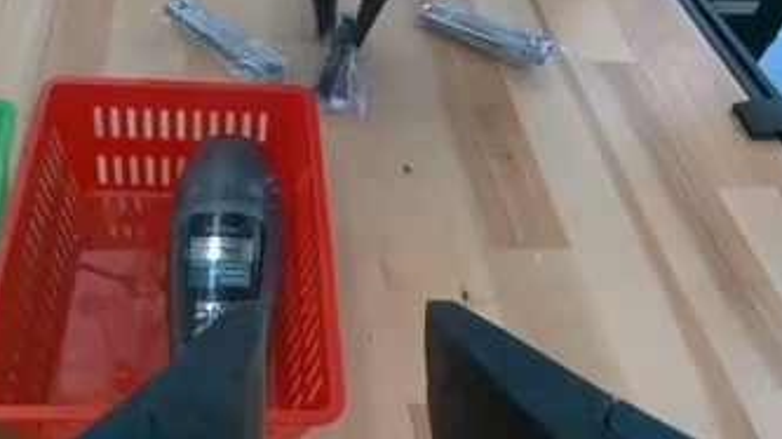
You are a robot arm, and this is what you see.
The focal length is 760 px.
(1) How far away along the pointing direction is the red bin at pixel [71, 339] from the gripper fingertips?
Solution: 16.6 centimeters
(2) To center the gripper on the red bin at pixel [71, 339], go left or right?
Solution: left
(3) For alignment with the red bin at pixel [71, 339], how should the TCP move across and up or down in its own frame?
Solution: 9.6 centimeters left; 10.1 centimeters down
